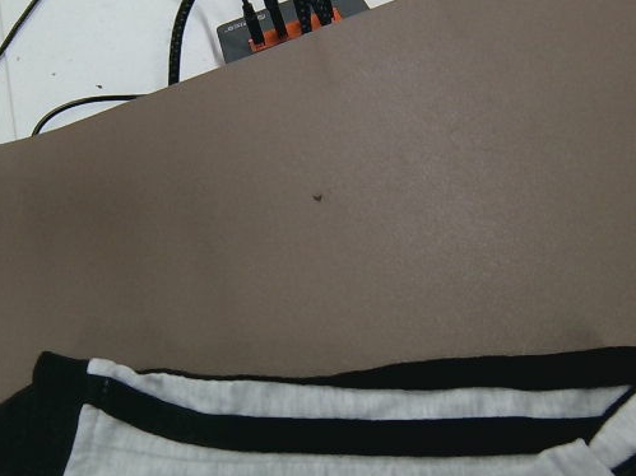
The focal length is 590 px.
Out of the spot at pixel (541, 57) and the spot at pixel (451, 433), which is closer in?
The nearer one is the spot at pixel (451, 433).
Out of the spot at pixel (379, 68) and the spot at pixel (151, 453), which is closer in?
The nearer one is the spot at pixel (151, 453).
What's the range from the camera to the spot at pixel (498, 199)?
Approximately 22.1 centimeters.
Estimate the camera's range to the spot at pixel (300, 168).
It's about 23.8 centimeters away.
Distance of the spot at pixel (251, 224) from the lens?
Roughly 23.1 centimeters.
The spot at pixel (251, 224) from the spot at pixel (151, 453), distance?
They're about 9.1 centimeters apart.
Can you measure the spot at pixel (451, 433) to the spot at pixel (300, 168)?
Best guess: 11.5 centimeters.
